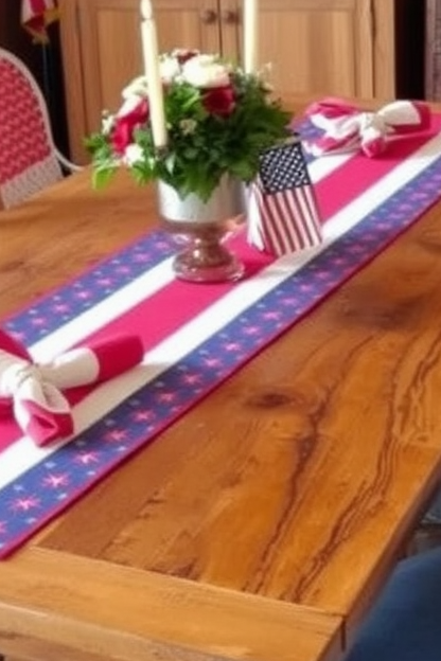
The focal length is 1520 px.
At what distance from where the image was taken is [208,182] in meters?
2.06

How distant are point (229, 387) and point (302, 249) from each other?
471 mm

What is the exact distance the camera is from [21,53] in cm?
487

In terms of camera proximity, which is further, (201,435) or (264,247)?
(264,247)

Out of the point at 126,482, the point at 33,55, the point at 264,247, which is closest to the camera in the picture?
the point at 126,482

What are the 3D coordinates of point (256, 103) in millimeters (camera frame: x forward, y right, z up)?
(2081, 49, 313)

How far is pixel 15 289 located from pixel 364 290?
502 millimetres

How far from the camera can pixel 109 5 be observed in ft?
15.1

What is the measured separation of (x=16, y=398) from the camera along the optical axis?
69.1 inches

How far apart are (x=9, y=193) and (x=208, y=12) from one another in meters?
0.96

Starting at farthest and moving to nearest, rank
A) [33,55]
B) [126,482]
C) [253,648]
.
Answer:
[33,55], [126,482], [253,648]

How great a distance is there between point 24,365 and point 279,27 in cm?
279

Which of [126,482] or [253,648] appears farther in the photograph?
[126,482]

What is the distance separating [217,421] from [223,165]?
0.43 metres

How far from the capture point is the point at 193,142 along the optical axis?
80.2 inches

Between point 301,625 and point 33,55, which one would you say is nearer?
point 301,625

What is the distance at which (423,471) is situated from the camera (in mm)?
1635

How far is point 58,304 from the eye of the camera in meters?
2.13

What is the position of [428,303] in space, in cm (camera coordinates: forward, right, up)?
(208, 28, 4)

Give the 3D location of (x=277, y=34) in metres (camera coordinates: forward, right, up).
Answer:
(4.42, 0.17, 0.87)

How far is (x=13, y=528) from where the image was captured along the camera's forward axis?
5.11ft

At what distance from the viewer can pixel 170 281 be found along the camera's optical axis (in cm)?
219

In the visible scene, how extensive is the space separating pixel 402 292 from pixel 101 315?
1.37ft
